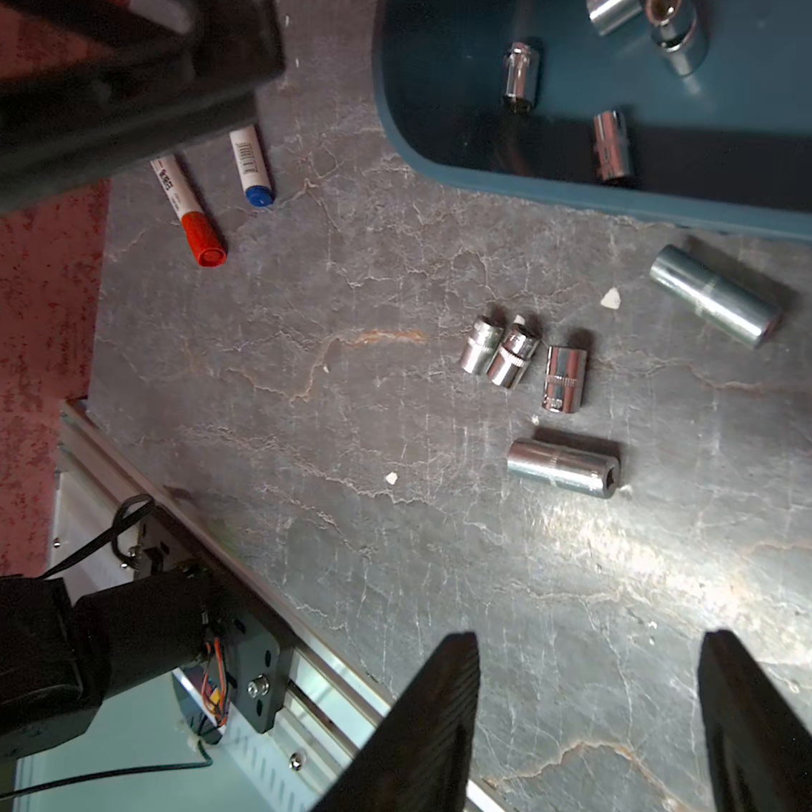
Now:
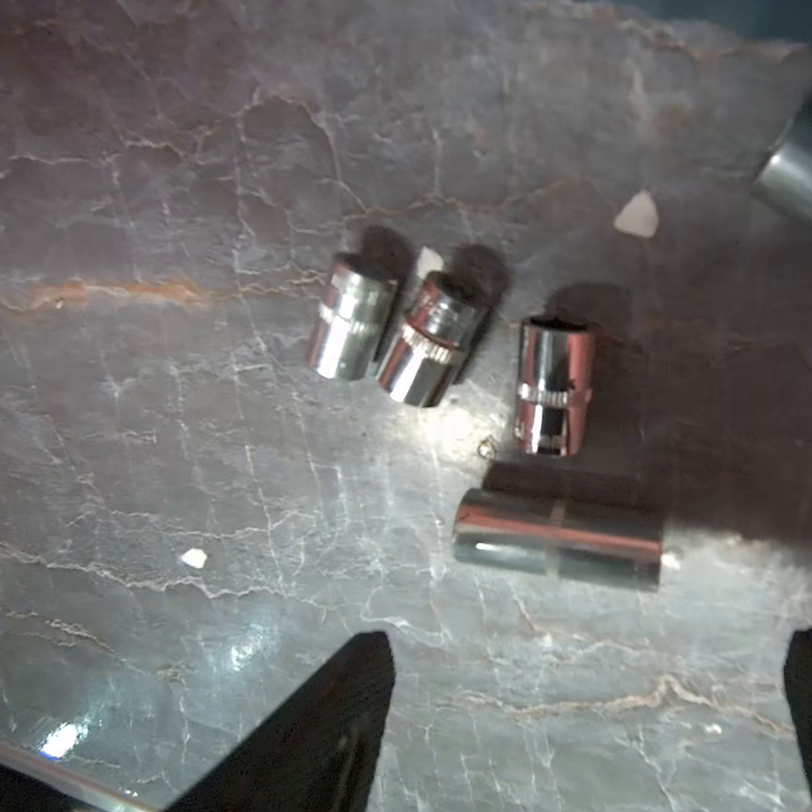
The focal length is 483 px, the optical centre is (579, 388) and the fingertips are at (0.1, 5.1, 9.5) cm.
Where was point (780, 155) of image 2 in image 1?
[655, 264]
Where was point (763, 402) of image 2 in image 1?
[672, 396]
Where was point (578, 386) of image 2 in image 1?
[570, 376]
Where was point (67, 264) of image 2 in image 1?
[374, 323]
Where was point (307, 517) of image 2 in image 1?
[446, 456]
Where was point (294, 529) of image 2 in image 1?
[440, 463]
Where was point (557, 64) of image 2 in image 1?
[579, 233]
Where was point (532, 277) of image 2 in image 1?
[562, 328]
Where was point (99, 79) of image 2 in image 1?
[404, 246]
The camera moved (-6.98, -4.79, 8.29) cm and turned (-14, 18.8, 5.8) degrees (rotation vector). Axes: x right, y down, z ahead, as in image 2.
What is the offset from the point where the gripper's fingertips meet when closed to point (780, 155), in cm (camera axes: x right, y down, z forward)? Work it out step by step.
Same point in image 1: (655, 264)
Lens distortion: small
Corrected for the turn = (655, 264) rotated by (14, -18.8, -5.8) degrees = (473, 125)
Shift in x = 473 − 780 = -307 px
Pixels from centre = 473 − 579 = -106 px
Depth = (focal length × move right − pixels from centre × move ahead) ÷ shift = (483 × (-6.98) − (-106) × 8.29) ÷ (-307) = (-3371.34 − (-878.74)) ÷ (-307) = -2492.6 ÷ (-307) = 8.1 cm
Right of the camera ≈ 3.4 cm
Down from the camera ≈ -3.7 cm
From the fingertips = (right, down, depth) − fingertips = (3.4, -3.7, 8.1) − (0.1, 5.1, 9.5) = (3.3, -8.8, -1.4) cm
Between the fingers? no
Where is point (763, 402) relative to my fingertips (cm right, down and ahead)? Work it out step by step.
Same point in image 1: (672, 396)
Lens distortion: small
Corrected for the turn = (672, 396) rotated by (14, -18.8, -5.8) degrees = (506, 274)
Shift in x = 506 − 763 = -257 px
Pixels from centre = 506 − 579 = -73 px
Depth = (focal length × move right − pixels from centre × move ahead) ÷ shift = (483 × (-6.98) − (-73) × 8.29) ÷ (-257) = (-3371.34 − (-605.17)) ÷ (-257) = -2766.17 ÷ (-257) = 10.8 cm
Right of the camera = (x − centre x) × depth ÷ focal length = (763 − 579) × 10.8 ÷ 483 = 4.1 cm
Down from the camera = (y − centre y) × depth ÷ focal length = (402 − 388) × 10.8 ÷ 483 = 0.3 cm
From the fingertips = (right, down, depth) − fingertips = (4.1, 0.3, 10.8) − (0.1, 5.1, 9.5) = (4.0, -4.8, 1.3) cm
Between the fingers? no
